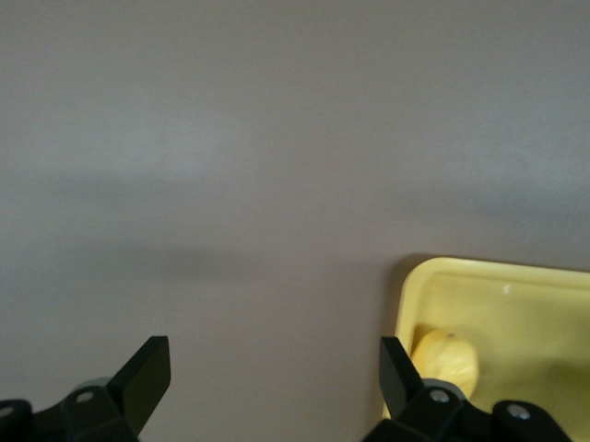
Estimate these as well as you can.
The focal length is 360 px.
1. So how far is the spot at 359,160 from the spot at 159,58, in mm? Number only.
237
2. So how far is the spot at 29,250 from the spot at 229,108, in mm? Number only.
300
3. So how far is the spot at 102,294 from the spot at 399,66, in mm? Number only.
414
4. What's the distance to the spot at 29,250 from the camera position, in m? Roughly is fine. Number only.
0.43
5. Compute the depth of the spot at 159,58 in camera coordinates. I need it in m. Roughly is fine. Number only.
0.37
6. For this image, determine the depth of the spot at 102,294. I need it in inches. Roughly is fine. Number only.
17
